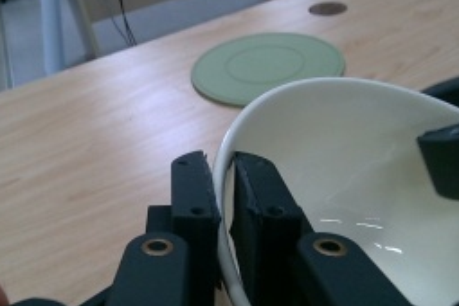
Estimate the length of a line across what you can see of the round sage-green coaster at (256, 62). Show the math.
True span ~ 16.0 cm
Edge pixels: (195, 86), (331, 43)
Span in the image = sqrt((331 - 195)**2 + (86 - 43)**2) = 143 px
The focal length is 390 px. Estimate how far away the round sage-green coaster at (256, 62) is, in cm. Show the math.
Distance = focal length * true span / span in the image = 390 * 16.0 / 143 = 43.6 cm
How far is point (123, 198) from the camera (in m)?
0.301
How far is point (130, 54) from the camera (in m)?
0.501
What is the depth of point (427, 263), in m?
0.144
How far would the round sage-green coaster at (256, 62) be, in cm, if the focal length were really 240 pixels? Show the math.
Distance = focal length * true span / span in the image = 240 * 16.0 / 143 = 26.9 cm
